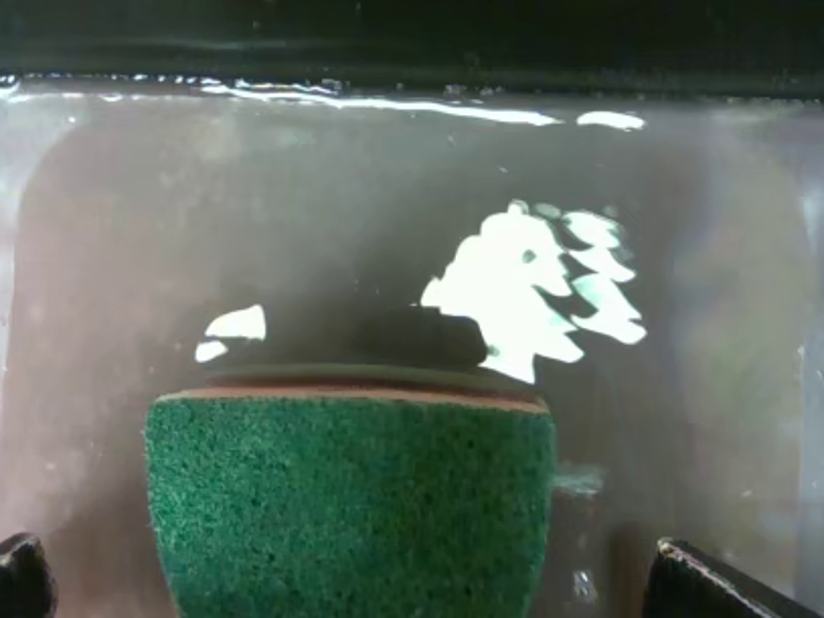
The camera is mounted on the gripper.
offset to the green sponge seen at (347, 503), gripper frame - right: 1 mm, up: 17 mm and back: 5 mm
